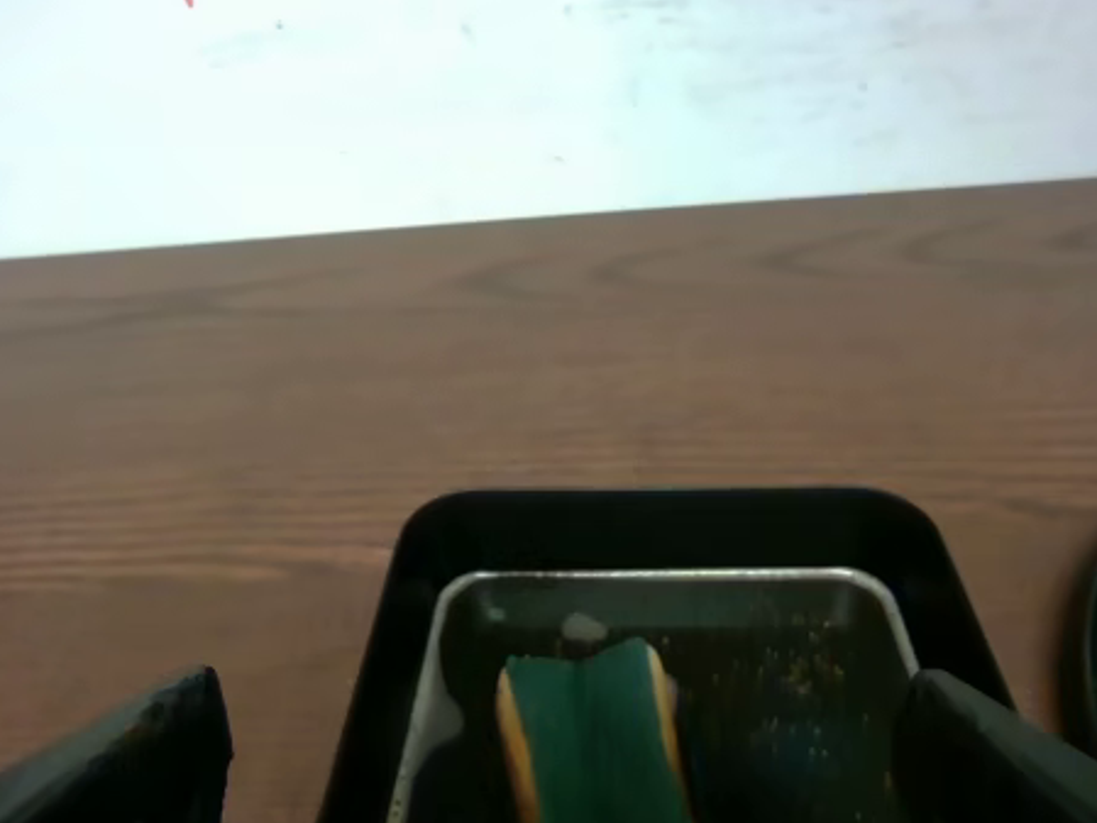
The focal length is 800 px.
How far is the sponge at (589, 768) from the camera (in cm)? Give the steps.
Physical size ≈ 4.8 cm
Endpoints: (514, 786), (679, 748)
Size in pixels = sqrt((679 - 514)^2 + (786 - 748)^2) = 169 px
Depth = focal length * physical size / size in pixels = 800 * 4.8 / 169 = 22.7 cm
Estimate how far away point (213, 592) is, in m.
0.321
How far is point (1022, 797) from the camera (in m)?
0.072
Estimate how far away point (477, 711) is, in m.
0.267
